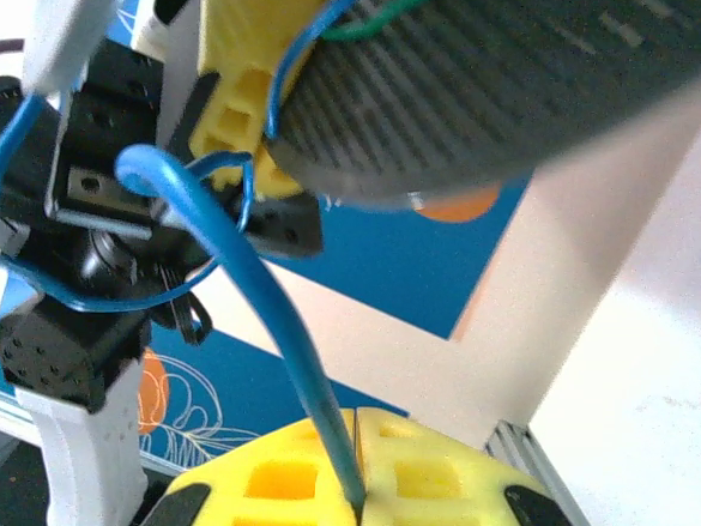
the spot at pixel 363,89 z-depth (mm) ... 109
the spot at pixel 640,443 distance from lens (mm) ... 425
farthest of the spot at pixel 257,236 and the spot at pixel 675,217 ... spot at pixel 675,217
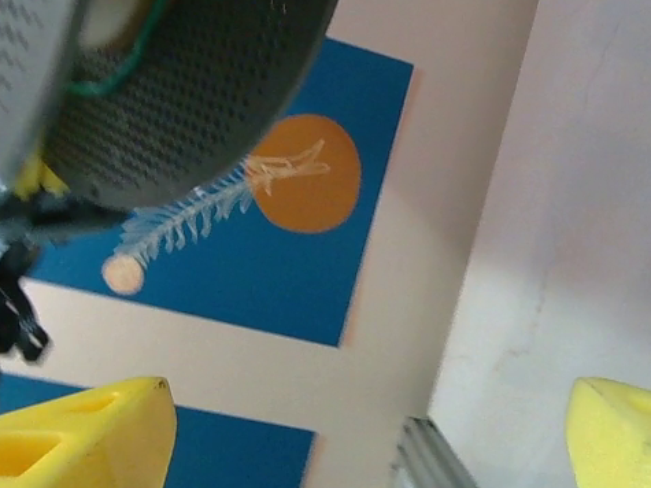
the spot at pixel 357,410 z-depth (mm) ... 786
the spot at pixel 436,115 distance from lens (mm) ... 749
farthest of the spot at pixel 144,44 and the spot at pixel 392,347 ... spot at pixel 392,347
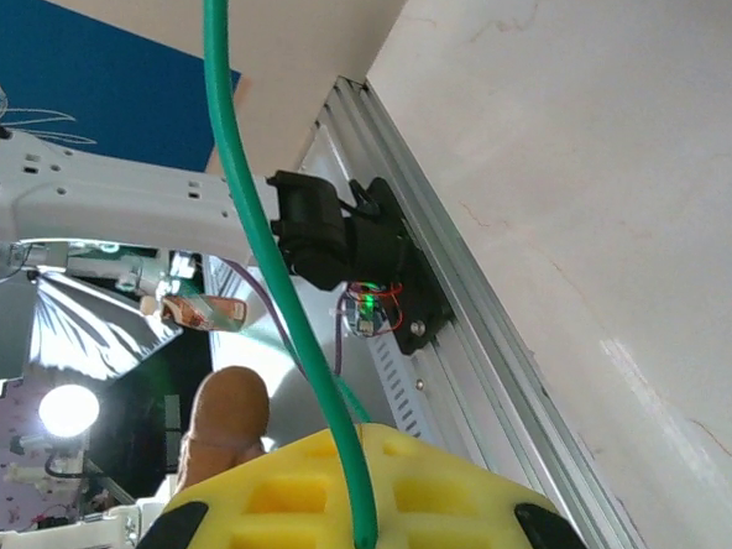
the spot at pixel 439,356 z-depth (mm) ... 430
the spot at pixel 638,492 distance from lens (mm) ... 277
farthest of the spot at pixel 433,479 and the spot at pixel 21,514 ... spot at pixel 21,514
